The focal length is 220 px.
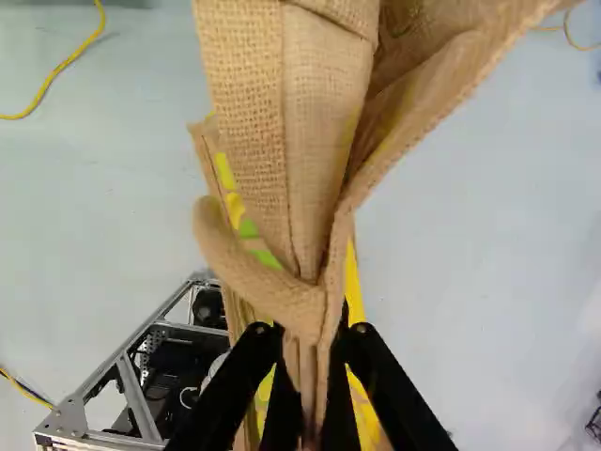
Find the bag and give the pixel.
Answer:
(249,94)

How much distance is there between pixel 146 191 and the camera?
2.396ft

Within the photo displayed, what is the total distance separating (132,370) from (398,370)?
1.614 feet

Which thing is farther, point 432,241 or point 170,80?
point 432,241

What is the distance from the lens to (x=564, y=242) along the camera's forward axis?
86.0cm

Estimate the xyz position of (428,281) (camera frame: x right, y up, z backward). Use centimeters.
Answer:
(46.7, -17.9, -87.5)

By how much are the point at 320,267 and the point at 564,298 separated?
1.390 m

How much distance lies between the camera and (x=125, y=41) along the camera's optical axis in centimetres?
60.9

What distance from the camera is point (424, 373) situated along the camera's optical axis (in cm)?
99.6

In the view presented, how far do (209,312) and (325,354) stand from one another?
2.263ft

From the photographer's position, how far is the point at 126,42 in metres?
0.609

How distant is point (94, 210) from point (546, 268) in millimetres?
1697

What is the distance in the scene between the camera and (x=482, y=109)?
71.1cm

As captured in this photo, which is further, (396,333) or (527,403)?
(527,403)

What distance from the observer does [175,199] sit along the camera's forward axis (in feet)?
2.439

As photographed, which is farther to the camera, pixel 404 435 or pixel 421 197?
pixel 421 197

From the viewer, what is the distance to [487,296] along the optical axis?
907 millimetres

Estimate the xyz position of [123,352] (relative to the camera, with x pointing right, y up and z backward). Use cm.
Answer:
(-35.0, -22.1, -41.5)
